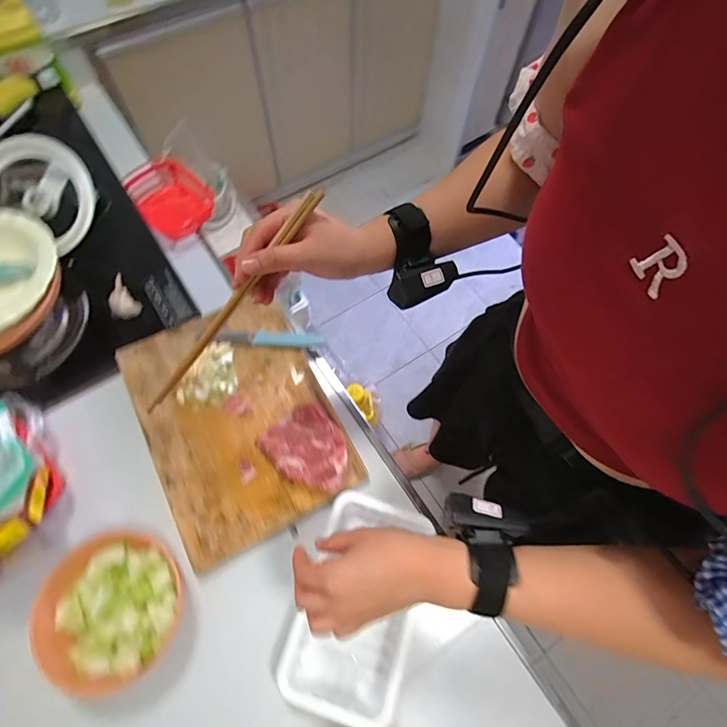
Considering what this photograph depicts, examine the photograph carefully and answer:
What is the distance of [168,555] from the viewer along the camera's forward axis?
471mm

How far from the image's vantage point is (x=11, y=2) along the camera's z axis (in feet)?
2.616

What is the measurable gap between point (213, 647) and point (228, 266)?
109.4 cm

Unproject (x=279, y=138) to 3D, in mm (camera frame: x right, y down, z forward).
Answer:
(-276, -741, 1349)

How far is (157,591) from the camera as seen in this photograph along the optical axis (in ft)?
1.506

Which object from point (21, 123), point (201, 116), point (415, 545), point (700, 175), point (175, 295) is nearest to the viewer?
point (700, 175)

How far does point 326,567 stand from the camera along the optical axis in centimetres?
34.0

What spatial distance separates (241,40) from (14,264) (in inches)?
38.25

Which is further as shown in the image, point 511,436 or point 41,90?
point 41,90

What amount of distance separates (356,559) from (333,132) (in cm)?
156.7

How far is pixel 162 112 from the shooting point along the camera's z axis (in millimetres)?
1128

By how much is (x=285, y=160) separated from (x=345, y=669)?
59.88 inches

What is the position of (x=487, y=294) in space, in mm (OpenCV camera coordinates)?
(462, -256, 1523)

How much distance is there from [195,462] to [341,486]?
197 millimetres

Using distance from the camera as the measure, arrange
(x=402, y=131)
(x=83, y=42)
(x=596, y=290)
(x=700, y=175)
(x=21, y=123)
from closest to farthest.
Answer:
(x=700, y=175) < (x=596, y=290) < (x=21, y=123) < (x=83, y=42) < (x=402, y=131)

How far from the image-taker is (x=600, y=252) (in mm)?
233

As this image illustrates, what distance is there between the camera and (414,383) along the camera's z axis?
55.95 inches

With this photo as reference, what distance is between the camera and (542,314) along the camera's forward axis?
301 mm

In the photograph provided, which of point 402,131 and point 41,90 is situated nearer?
point 41,90

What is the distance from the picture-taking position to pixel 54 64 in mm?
869

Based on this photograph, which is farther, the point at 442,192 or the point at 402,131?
the point at 402,131

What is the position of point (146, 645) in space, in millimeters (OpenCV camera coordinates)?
(-224, 291, 424)

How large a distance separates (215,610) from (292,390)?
293mm
